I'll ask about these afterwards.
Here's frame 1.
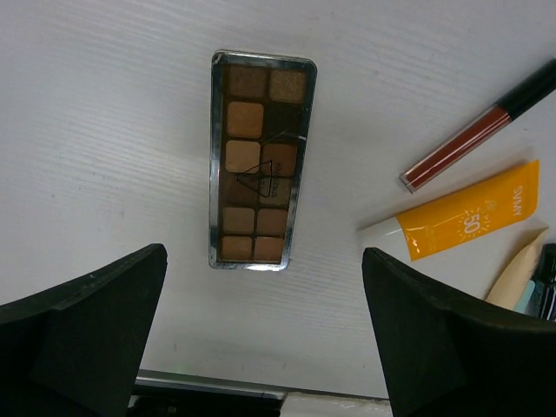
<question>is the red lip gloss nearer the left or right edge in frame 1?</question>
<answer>Right</answer>
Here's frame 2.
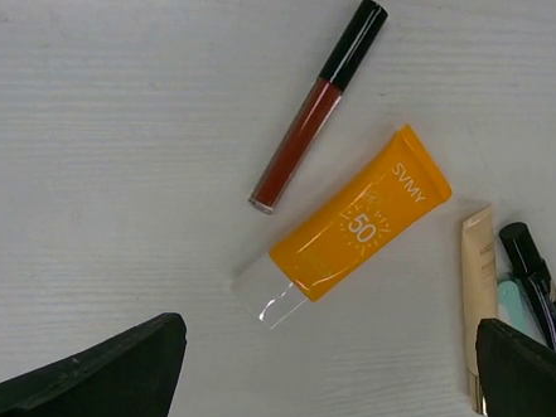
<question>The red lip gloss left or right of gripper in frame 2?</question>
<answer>Right</answer>
